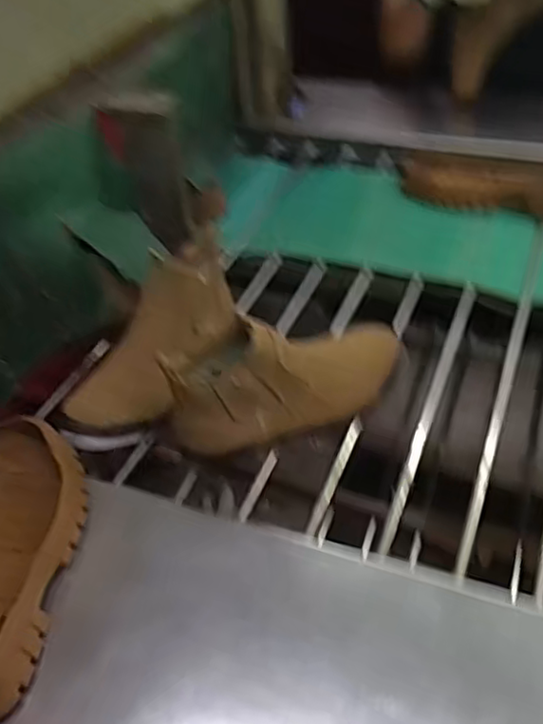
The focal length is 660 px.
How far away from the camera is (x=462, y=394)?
1187mm

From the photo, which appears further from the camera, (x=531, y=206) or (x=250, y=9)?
(x=250, y=9)

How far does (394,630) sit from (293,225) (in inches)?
27.53

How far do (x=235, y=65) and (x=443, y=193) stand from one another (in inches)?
18.05

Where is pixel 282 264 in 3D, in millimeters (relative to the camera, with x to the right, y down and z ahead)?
(16, -140, 988)

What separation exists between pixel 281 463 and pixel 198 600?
15.67 inches

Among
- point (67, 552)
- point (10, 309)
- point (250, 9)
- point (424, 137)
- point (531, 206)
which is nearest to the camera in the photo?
point (67, 552)

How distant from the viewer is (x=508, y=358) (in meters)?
0.781

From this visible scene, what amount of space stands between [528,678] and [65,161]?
0.710 m

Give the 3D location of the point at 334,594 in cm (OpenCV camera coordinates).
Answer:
(5.2, 19.1, 52.6)

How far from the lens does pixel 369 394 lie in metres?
0.714

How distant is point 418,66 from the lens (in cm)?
138.6

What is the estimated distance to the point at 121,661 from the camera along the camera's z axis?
491 millimetres

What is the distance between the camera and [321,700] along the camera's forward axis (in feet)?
1.524

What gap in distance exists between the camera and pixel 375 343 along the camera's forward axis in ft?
2.385

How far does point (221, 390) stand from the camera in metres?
0.626

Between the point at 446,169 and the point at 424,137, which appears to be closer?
the point at 446,169

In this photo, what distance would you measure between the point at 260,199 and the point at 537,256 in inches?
17.39

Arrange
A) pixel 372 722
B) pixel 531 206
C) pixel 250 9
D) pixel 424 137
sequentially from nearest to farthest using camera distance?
1. pixel 372 722
2. pixel 531 206
3. pixel 250 9
4. pixel 424 137

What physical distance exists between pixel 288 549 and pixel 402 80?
115.1cm

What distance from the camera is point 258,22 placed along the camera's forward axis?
121.6 cm

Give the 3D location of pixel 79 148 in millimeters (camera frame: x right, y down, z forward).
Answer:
(-228, -250, 810)

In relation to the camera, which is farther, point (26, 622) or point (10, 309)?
point (10, 309)
